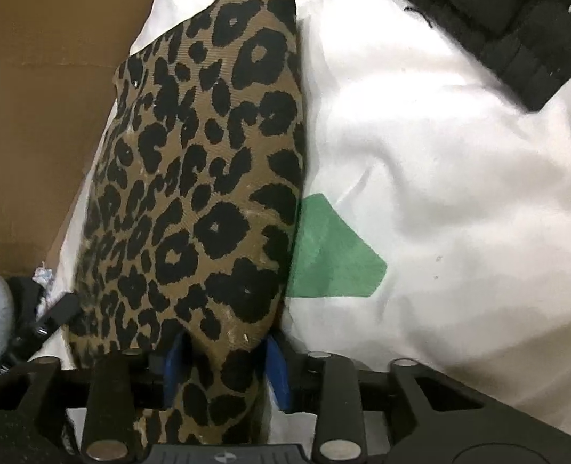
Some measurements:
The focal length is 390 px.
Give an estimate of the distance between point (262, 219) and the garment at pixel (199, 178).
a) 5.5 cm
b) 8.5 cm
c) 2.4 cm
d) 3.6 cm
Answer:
d) 3.6 cm
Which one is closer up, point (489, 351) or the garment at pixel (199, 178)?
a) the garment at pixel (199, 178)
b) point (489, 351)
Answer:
b) point (489, 351)
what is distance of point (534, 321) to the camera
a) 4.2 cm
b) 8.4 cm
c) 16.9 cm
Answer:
b) 8.4 cm
